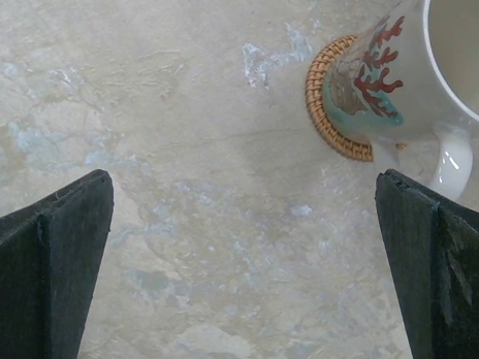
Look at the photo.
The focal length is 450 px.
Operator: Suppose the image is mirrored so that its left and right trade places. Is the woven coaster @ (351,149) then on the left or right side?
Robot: Left.
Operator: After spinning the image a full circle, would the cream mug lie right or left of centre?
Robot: Right.
